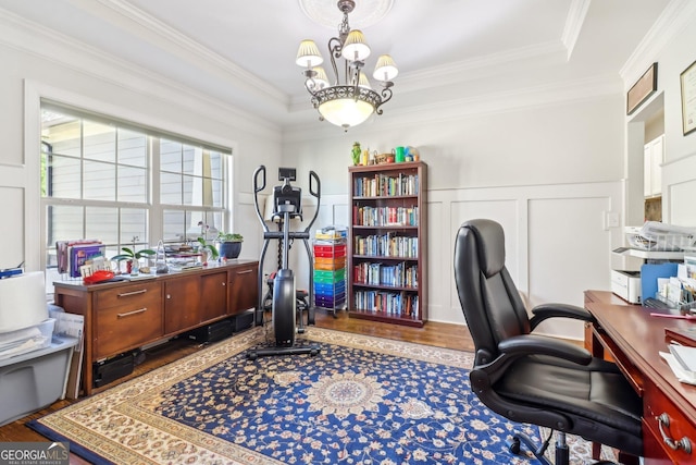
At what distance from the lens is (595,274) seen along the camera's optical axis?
304cm

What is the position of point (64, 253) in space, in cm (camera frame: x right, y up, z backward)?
(-202, -15, -229)

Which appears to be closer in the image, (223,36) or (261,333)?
(223,36)

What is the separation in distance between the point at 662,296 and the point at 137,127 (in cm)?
391

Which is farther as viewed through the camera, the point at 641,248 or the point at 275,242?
the point at 275,242

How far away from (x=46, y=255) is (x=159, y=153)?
1.26 meters

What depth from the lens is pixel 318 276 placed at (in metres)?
4.07

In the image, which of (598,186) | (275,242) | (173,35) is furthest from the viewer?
(275,242)

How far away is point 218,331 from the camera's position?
307cm

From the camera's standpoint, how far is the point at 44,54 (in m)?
2.26

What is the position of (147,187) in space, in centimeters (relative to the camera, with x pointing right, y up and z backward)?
(-190, 42, -303)

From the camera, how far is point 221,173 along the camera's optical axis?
3834 millimetres

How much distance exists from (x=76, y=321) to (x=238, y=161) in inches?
92.6

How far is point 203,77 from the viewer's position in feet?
9.93

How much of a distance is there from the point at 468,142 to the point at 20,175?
3.83 m

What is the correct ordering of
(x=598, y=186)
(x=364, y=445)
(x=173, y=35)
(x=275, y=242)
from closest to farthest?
(x=364, y=445), (x=173, y=35), (x=598, y=186), (x=275, y=242)

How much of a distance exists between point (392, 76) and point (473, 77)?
137 cm

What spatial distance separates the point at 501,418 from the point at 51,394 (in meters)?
2.73

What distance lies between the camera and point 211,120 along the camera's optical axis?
3.56 meters

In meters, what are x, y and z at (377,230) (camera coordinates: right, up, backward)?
(0.38, 0.03, -4.06)

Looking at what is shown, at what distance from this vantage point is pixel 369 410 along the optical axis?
1.94 meters

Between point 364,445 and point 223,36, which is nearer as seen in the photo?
point 364,445

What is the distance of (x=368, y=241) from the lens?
3889mm
